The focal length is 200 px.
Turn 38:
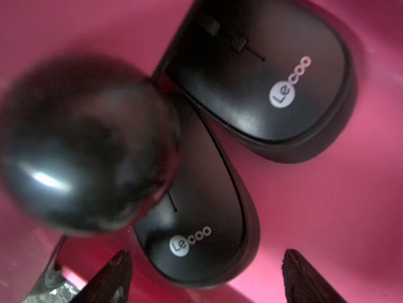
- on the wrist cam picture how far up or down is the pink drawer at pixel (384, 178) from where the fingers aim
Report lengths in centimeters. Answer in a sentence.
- You need 2.3 centimetres up.
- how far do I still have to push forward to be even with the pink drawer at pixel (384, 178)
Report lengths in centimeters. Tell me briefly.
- 2.9 centimetres along the approach axis.
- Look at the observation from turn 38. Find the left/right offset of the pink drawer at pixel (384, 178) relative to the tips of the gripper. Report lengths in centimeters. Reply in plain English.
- For the pink drawer at pixel (384, 178): 9.9 centimetres to the right.
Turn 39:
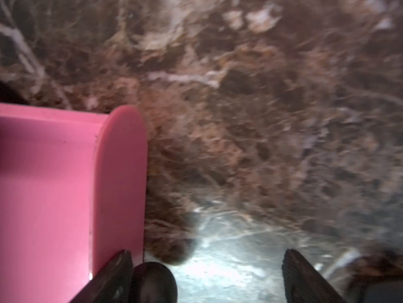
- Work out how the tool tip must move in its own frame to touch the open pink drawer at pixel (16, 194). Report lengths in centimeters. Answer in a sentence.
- Go 11.8 centimetres to the left, 0.8 centimetres up and 3.4 centimetres forward.
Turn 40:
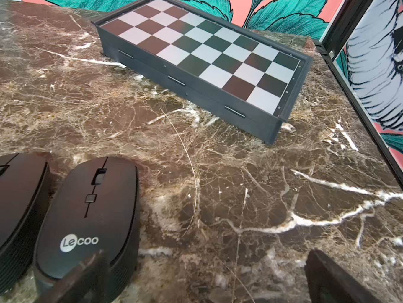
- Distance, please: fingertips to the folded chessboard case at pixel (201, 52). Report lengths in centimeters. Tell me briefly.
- Roughly 20.7 centimetres.
